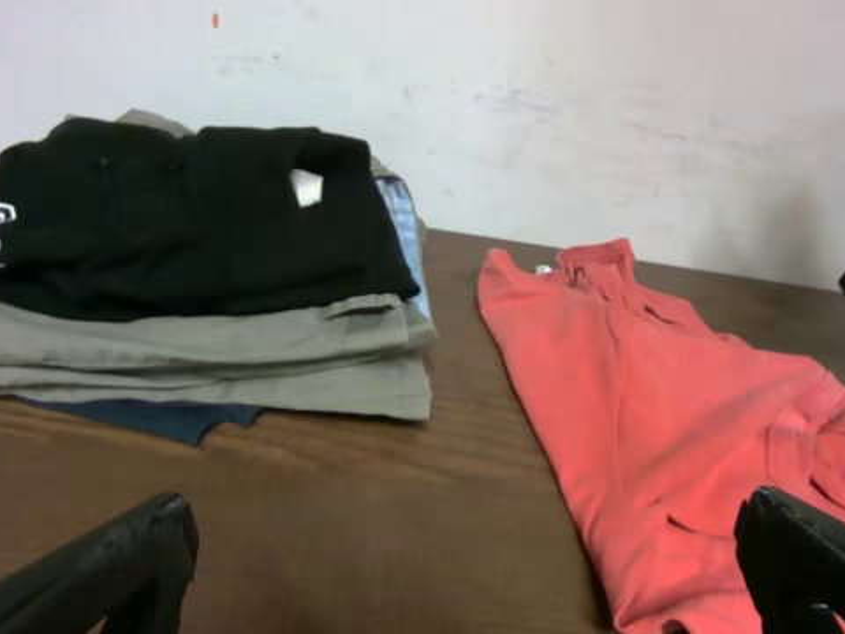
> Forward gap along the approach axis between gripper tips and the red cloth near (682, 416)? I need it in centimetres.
~25.0 cm
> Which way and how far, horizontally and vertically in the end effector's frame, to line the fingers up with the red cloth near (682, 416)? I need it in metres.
Right by 0.145 m, then down by 0.160 m
